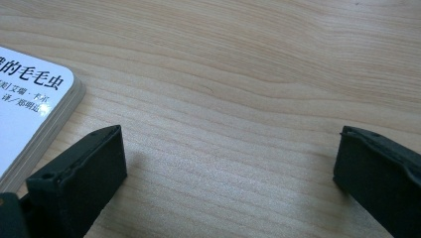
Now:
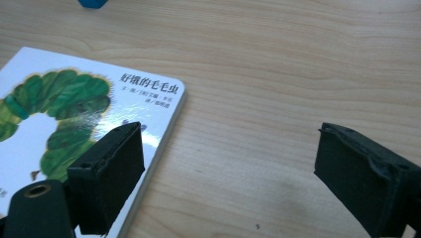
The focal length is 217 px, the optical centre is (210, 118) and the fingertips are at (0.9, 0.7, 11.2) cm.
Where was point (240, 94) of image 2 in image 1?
[163, 97]
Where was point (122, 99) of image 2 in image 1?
out of view
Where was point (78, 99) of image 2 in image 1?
out of view
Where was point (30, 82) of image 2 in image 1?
out of view
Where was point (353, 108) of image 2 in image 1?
[320, 128]
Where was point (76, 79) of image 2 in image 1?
out of view
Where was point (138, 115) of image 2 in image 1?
out of view
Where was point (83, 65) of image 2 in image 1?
out of view
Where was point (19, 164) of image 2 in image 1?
out of view
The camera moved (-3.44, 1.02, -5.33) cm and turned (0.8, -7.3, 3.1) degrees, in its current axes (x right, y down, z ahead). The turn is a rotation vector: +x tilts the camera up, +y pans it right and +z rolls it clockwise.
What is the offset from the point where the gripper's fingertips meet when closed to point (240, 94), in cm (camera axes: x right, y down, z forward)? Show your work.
Same point in image 1: (163, 97)
Lens distortion: small
With the camera's turn undone = (163, 97) rotated by (-0.8, 7.3, -3.1) degrees = (190, 102)
Shift in x = 190 − 240 = -50 px
Pixels from centre = 190 − 210 = -20 px
Depth = (focal length × move right − pixels from centre × move ahead) ÷ shift = (217 × (-3.44) − (-20) × (-5.33)) ÷ (-50) = (-746.48 − 106.6) ÷ (-50) = -853.08 ÷ (-50) = 17.1 cm
Right of the camera = (x − centre x) × depth ÷ focal length = (240 − 210) × 17.1 ÷ 217 = 2.4 cm
Down from the camera = (y − centre y) × depth ÷ focal length = (94 − 118) × 17.1 ÷ 217 = -1.9 cm
Offset = (right, down, depth) − fingertips = (2.4, -1.9, 17.1) − (0.9, 0.7, 11.2) = (1.5, -2.6, 5.9) cm
Would the fingertips close on that exact spot? no
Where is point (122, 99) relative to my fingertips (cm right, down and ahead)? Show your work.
Same point in image 1: out of view, so can't triangulate
Depth by eye ≈ 16.7 cm
Right of the camera = (x − centre x) × depth ÷ focal length = (122 − 210) × 16.7 ÷ 217 = -6.8 cm
Down from the camera = (y − centre y) × depth ÷ focal length = (99 − 118) × 16.7 ÷ 217 = -1.5 cm
Offset = (right, down, depth) − fingertips = (-6.8, -1.5, 16.7) − (0.9, 0.7, 11.2) = (-7.7, -2.2, 5.5) cm
Would the fingertips close on that exact spot? no
